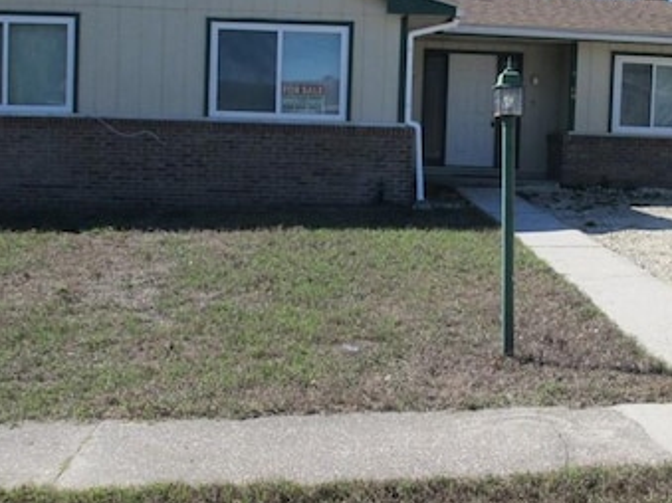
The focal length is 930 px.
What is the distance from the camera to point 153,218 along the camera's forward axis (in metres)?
11.7

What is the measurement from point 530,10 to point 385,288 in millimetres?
10185

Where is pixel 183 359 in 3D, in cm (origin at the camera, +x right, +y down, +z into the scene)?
(-97, 68, 609)

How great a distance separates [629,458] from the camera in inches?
173

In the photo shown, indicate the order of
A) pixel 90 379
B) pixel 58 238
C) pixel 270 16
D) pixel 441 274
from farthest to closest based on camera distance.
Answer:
pixel 270 16
pixel 58 238
pixel 441 274
pixel 90 379

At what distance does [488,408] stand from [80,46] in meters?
9.23

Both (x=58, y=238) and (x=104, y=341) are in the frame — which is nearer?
(x=104, y=341)

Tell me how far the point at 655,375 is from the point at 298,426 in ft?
7.62

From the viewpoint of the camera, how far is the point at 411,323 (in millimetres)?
6852

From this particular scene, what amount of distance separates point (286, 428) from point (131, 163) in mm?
8433

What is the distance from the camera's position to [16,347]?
6.45m

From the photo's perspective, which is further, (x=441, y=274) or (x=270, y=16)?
(x=270, y=16)

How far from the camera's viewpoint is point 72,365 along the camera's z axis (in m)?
6.04

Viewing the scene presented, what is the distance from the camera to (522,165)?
1728cm

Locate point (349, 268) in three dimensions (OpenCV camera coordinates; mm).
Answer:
(135, 153, 8728)

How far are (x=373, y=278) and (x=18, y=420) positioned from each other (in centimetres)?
383

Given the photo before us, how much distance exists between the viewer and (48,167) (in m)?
12.7

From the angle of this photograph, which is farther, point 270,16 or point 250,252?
point 270,16

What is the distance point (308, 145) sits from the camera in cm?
1260

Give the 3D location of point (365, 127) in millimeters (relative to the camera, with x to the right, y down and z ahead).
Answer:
(406, -1678, 12565)

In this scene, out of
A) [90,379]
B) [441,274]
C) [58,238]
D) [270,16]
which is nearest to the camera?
[90,379]

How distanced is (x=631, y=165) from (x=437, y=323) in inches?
391

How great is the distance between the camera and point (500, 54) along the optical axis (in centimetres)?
1675
